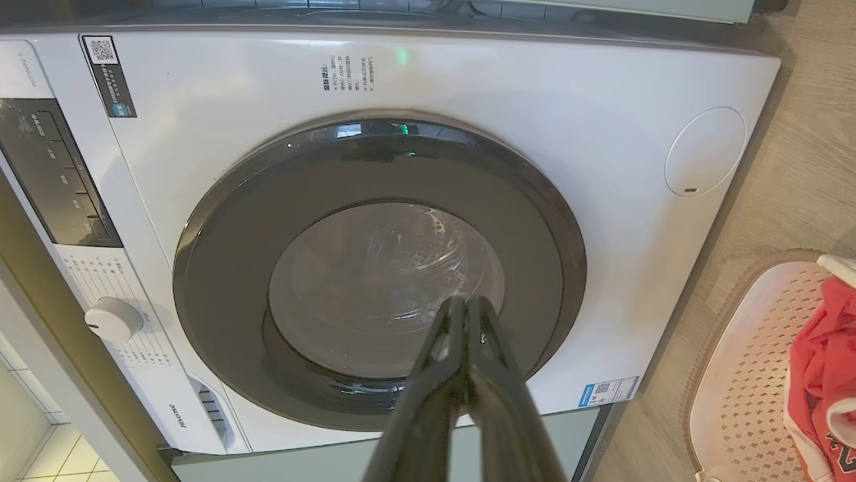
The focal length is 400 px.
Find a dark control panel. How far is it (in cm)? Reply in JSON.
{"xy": [54, 177], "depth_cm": 39.6}
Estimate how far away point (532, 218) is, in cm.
45.6
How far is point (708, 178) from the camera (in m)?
0.52
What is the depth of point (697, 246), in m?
0.58
